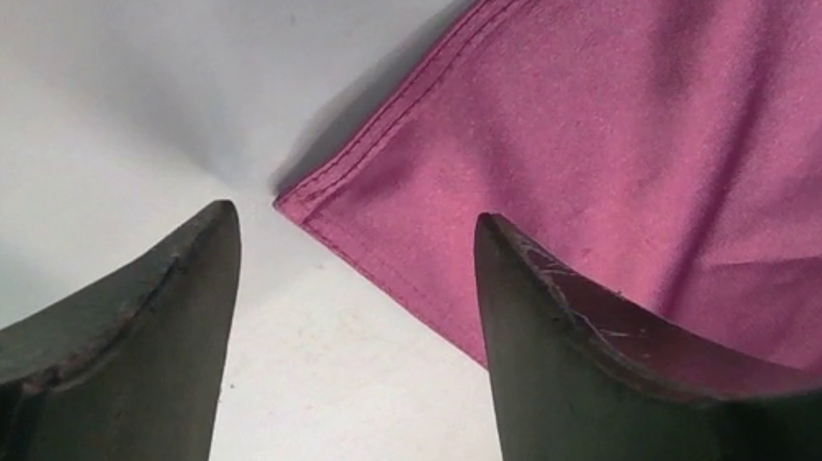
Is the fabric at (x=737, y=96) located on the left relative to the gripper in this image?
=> no
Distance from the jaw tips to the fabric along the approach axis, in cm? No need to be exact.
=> Ignoring sideways offset, the fabric is ahead of the fingertips along the gripper's pointing direction by 3 centimeters.
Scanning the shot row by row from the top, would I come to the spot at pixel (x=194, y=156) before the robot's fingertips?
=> Yes.
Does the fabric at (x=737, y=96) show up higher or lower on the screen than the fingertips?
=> In the image, the fabric at (x=737, y=96) appears higher than the fingertips.
